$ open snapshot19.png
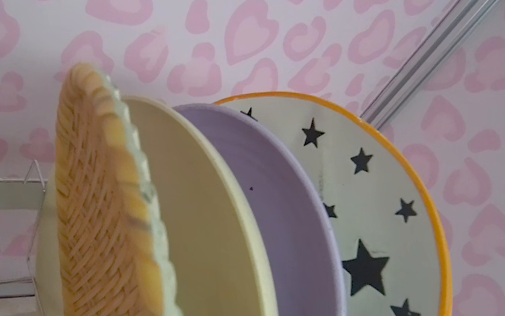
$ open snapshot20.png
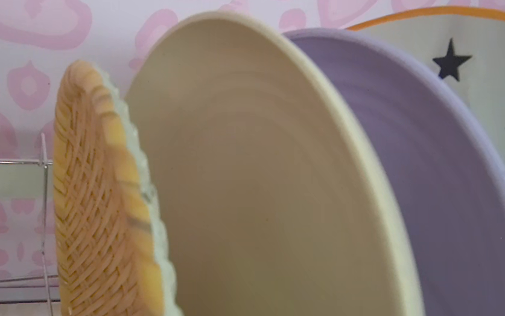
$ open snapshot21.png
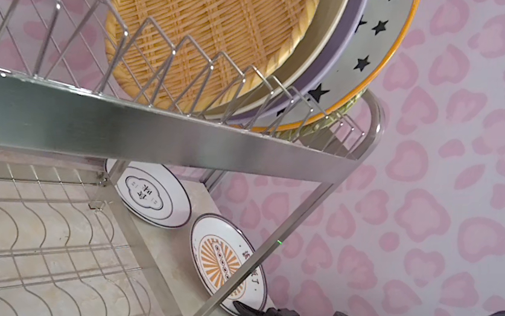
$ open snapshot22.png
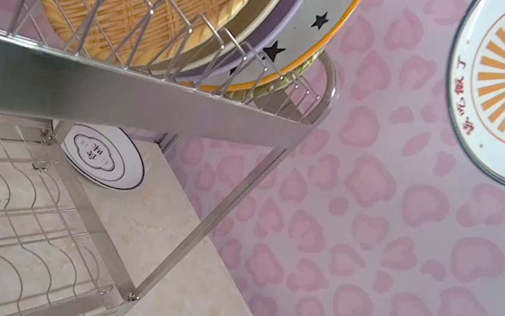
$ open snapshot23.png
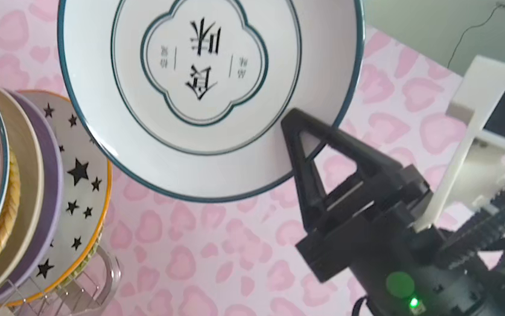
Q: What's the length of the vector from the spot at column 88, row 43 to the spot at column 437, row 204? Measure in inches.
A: around 9.4 inches
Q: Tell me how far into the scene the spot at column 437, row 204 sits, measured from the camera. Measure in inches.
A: around 10.0 inches
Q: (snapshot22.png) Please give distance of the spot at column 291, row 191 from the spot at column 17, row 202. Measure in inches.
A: around 20.6 inches
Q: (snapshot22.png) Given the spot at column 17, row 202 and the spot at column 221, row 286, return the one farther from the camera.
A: the spot at column 221, row 286
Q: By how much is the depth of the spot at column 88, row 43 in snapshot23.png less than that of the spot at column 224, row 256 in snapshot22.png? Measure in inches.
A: 25.1 inches
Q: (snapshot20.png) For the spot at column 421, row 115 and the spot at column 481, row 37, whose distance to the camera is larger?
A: the spot at column 481, row 37
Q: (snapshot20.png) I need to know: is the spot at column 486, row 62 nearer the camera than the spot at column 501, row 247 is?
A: no
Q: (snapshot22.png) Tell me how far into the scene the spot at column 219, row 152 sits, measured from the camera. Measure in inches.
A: around 37.2 inches
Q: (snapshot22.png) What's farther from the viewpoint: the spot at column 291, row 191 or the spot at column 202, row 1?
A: the spot at column 291, row 191
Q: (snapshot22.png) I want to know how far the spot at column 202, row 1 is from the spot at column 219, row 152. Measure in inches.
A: around 26.7 inches
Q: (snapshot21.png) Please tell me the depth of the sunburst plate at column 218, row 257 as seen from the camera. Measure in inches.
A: around 31.4 inches
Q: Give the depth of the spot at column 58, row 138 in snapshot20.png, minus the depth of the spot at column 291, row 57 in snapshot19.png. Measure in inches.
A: -16.3 inches
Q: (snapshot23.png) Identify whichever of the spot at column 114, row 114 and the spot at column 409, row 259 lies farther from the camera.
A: the spot at column 114, row 114
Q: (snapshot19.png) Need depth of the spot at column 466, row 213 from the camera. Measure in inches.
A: around 25.3 inches
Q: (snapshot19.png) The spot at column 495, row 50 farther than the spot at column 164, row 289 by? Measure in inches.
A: around 22.6 inches
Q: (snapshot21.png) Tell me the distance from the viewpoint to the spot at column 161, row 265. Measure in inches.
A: around 26.4 inches
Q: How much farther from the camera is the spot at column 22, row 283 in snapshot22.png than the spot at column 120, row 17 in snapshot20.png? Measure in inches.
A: 2.6 inches
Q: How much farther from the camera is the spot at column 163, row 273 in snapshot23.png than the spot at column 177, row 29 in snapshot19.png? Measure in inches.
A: 14.8 inches
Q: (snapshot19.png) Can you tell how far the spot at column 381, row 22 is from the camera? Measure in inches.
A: around 24.3 inches
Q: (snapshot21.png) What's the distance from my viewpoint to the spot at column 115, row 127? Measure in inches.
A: around 7.0 inches
